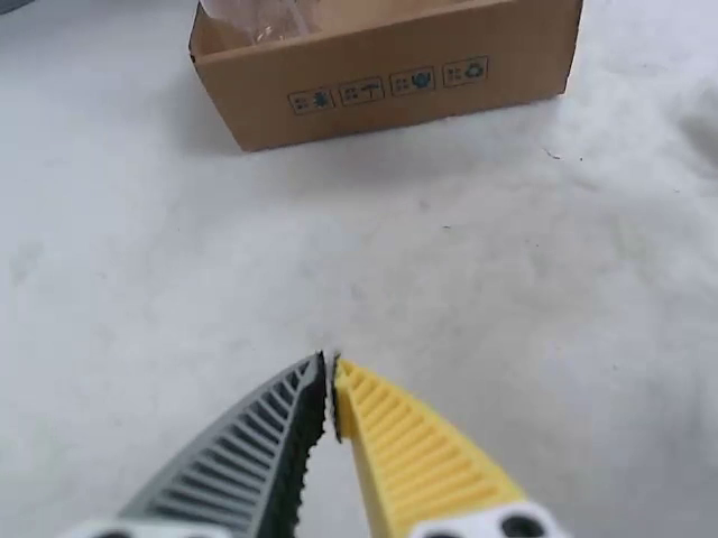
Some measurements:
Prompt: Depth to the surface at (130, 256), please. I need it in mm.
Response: 264 mm

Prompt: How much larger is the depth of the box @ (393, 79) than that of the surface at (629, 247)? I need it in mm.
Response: 46 mm

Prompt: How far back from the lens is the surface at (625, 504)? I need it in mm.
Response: 158 mm

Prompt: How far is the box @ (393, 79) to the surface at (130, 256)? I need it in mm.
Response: 161 mm

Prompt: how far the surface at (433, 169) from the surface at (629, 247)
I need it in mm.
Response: 94 mm

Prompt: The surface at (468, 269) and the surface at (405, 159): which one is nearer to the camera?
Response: the surface at (468, 269)

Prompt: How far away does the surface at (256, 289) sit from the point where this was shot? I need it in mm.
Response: 236 mm

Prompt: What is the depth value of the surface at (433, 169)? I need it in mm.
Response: 248 mm

